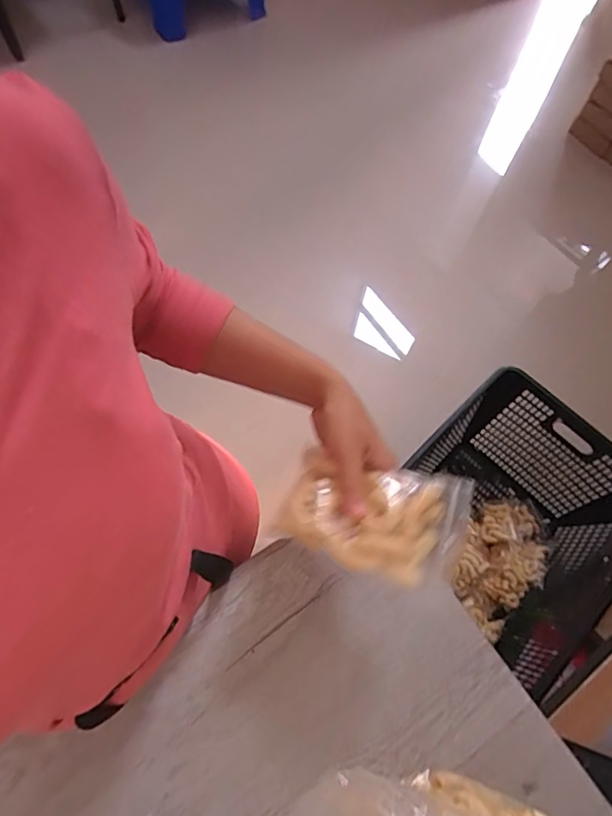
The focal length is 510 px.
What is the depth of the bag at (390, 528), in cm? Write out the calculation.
Opposite edges: (282, 501), (463, 537)
Real size ≈ 14.3 cm
Apparent size = √((463 − 282)² + (537 − 501)²) = 185 px
Distance = focal length × real size ÷ apparent size = 510 × 14.3 ÷ 185 = 39.4 cm
